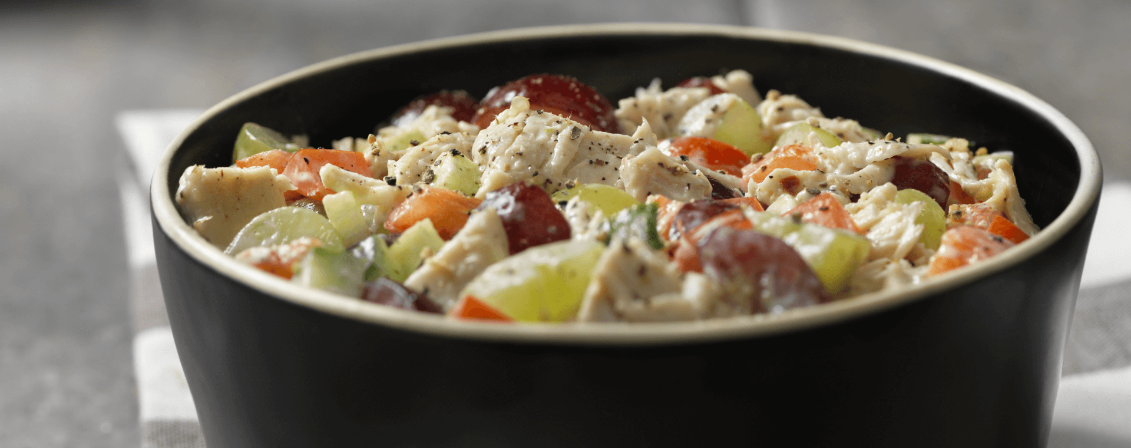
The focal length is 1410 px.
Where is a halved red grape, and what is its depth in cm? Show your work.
Pixel: (552, 101)
Endpoints: (484, 96), (615, 108)
Apparent size = sqrt((615 - 484)**2 + (108 - 96)**2) = 132 px
Physical size ~ 2.6 cm
Distance from the camera = focal length * physical size / apparent size = 1410 * 2.6 / 132 = 27.8 cm
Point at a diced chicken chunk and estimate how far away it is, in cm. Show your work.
Pixel: (549, 151)
Endpoints: (472, 148), (639, 151)
Apparent size = sqrt((639 - 472)**2 + (151 - 148)**2) = 167 px
Physical size ~ 2.9 cm
Distance from the camera = focal length * physical size / apparent size = 1410 * 2.9 / 167 = 24.5 cm
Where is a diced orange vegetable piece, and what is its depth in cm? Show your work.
Pixel: (432, 210)
Endpoints: (389, 215), (479, 205)
Apparent size = sqrt((479 - 389)**2 + (215 - 205)**2) = 91 px
Physical size ~ 1.5 cm
Distance from the camera = focal length * physical size / apparent size = 1410 * 1.5 / 91 = 23.2 cm
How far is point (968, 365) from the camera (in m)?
0.195
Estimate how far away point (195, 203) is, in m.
0.235
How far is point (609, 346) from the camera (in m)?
0.176
